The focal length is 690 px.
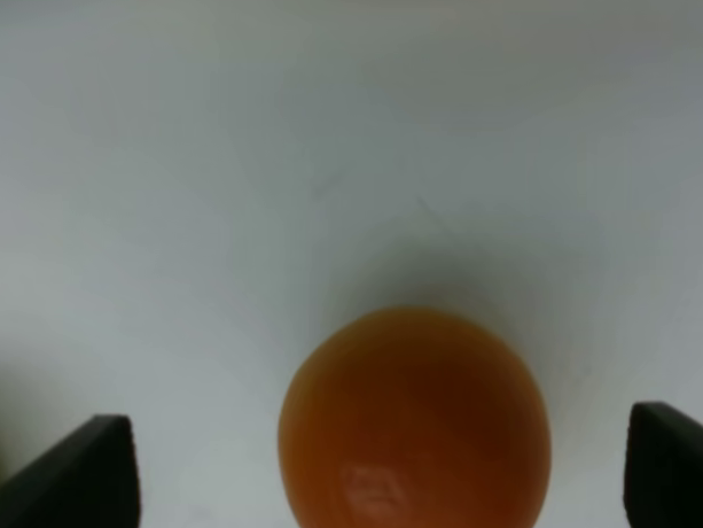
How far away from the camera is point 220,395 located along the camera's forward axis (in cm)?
20.2

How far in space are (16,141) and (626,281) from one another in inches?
6.96

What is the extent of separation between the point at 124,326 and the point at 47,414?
3.5 cm

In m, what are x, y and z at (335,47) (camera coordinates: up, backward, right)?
(0.060, -0.194, -0.004)

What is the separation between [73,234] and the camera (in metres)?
0.202

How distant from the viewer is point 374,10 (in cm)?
19.2

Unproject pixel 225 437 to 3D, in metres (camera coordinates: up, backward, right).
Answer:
(-0.051, -0.202, -0.037)

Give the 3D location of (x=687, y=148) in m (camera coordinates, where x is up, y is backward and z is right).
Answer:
(0.031, -0.187, 0.090)

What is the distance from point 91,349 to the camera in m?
0.204

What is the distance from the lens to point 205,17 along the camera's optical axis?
0.196 metres

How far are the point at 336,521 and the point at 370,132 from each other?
103 mm

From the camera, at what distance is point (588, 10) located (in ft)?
0.614

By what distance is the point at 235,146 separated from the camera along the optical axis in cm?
19.7

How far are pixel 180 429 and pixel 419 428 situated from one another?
0.281 ft

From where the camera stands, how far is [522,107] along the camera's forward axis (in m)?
0.190

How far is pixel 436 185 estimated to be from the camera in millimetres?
193

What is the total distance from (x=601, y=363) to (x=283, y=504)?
99mm

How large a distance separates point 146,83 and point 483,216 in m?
0.103
